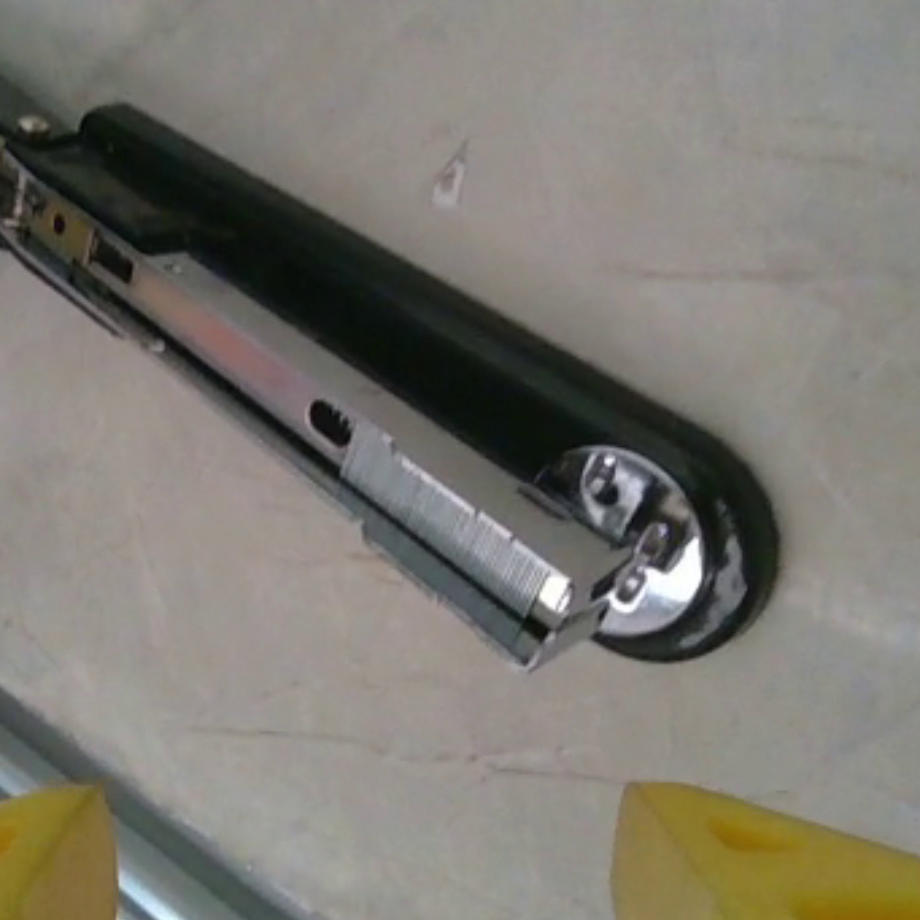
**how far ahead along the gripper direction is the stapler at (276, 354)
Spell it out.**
nine centimetres

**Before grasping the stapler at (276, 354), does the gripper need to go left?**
yes

